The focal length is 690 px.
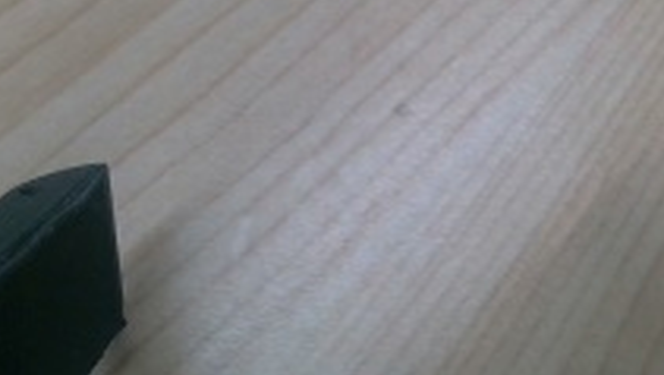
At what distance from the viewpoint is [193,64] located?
12.0cm

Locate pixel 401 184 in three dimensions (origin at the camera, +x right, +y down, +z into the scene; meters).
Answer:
(0.011, -0.001, 0.111)

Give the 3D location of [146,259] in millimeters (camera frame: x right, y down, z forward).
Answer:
(-29, 11, 108)

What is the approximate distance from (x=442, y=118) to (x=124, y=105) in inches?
2.14

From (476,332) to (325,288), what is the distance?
24 millimetres

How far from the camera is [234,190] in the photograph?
112 millimetres

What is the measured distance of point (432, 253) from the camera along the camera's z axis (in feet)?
0.352

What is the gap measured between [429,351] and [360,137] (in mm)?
36

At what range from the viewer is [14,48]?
122 millimetres

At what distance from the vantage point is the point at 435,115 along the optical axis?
0.116m

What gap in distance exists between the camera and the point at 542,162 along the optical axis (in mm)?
112

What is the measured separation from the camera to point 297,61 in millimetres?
120

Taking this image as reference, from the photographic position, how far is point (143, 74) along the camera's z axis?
0.120 meters

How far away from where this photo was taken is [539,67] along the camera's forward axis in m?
0.118

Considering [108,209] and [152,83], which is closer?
[108,209]

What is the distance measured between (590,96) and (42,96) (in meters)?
0.095

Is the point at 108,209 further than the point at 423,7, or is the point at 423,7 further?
the point at 423,7

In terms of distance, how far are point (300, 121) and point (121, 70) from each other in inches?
1.31

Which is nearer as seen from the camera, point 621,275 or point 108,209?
point 108,209

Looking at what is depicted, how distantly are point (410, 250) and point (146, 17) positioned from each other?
0.064 meters

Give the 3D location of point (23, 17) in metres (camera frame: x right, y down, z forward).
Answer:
(-0.056, -0.031, 0.124)
